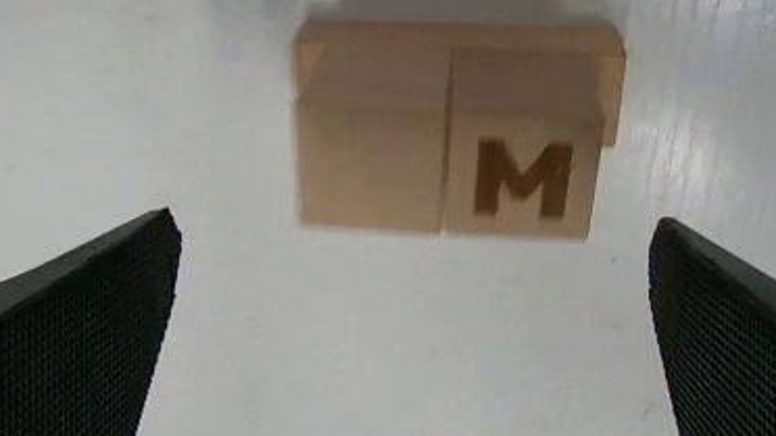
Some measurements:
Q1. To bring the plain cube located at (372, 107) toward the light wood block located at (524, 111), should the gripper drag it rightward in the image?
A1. yes

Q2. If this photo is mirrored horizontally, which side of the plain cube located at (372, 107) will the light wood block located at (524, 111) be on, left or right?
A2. left

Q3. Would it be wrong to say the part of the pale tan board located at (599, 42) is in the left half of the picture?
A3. yes

